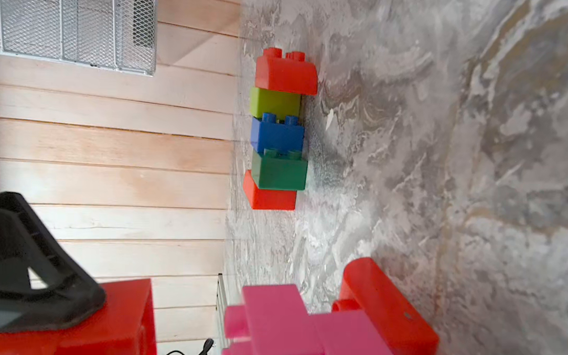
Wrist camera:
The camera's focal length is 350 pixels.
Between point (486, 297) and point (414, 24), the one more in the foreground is point (486, 297).
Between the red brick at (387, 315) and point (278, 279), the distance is 19.9 centimeters.
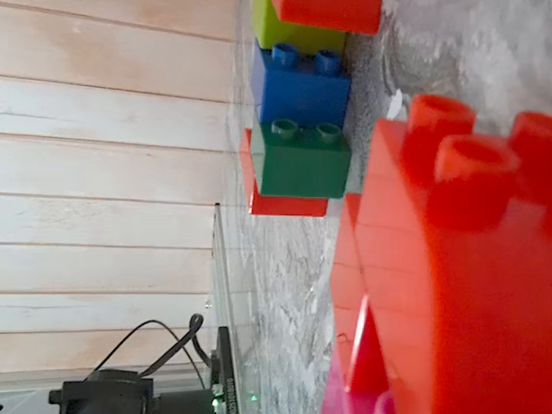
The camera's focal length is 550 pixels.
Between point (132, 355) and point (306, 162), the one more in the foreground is point (306, 162).
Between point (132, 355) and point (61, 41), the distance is 43.5 centimeters.
